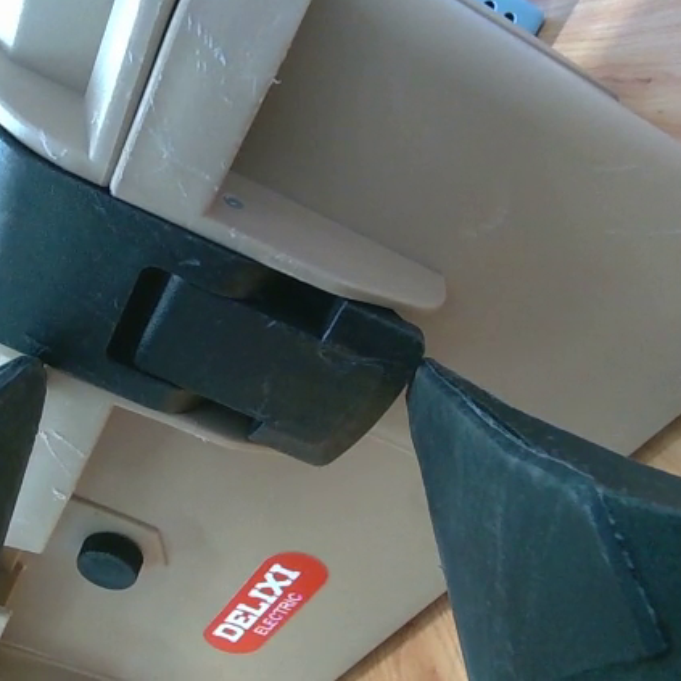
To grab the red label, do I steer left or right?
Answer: Right
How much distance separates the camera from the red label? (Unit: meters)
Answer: 0.227 m
